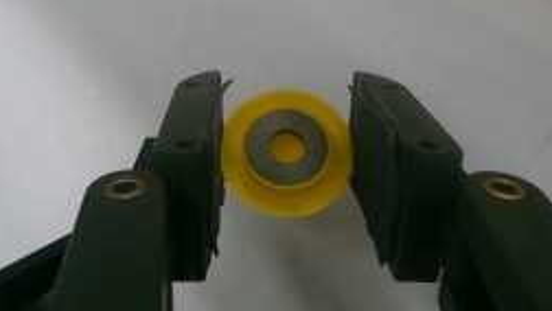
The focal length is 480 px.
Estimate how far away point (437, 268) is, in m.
0.077
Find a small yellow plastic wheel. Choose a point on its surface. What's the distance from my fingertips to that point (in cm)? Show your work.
Where the fingertips would meet: at (286, 128), depth: about 11.2 cm
Small yellow plastic wheel: at (285, 156), depth: about 8.9 cm
Forward = object depth - fingertip depth = 8.9 - 11.2 = -2.3 cm
Right of the fingertips: about -0.2 cm
Down from the fingertips: about 0.4 cm
Total distance = sqrt(forward^2 + right^2 + down^2) = sqrt((-2.3)^2 + (-0.2)^2 + 0.4^2) = 2.3 cm
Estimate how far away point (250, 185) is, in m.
0.087
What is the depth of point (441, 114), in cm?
15.0
